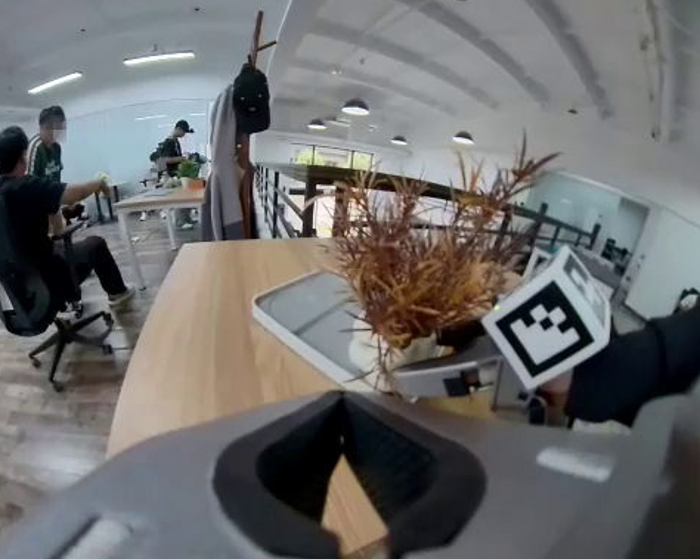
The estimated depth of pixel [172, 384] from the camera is twenty-three centimetres.
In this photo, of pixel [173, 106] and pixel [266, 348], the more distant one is pixel [173, 106].
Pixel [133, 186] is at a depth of three hundred thirteen centimetres.
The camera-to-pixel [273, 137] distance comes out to five hundred sixteen centimetres.
